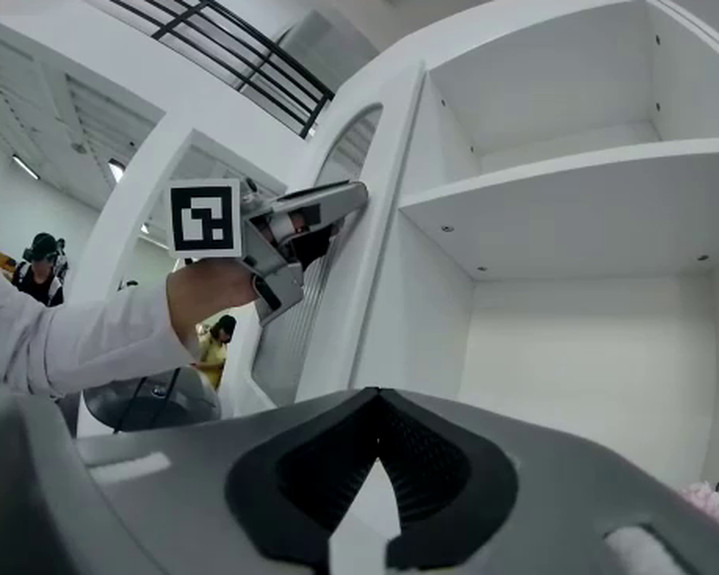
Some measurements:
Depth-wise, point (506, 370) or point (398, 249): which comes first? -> Point (398, 249), it seems.
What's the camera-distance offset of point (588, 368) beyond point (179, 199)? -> It's 6.3 cm farther away.
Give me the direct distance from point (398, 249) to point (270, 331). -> Somewhere around 25.2 cm.
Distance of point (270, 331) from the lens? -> Its depth is about 37.7 cm.
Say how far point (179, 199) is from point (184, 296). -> That's roughly 9.6 cm.
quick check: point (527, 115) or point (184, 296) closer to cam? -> Point (184, 296) is nearer the lens.
